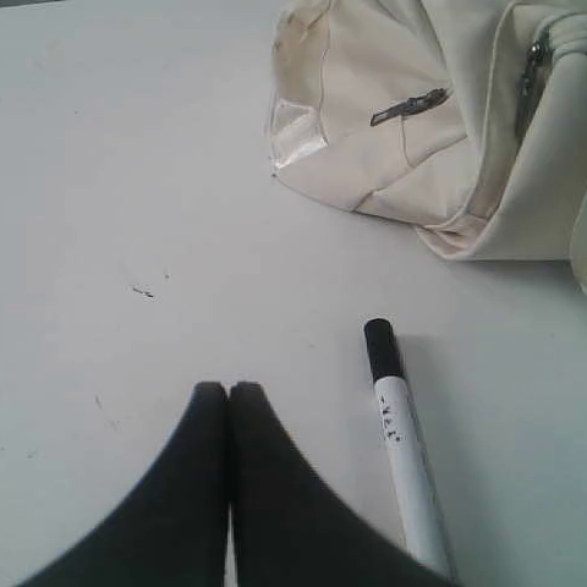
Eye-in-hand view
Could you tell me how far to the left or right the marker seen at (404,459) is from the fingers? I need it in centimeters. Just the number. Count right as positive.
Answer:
6.5
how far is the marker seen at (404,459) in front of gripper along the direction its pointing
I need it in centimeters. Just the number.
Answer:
8.0
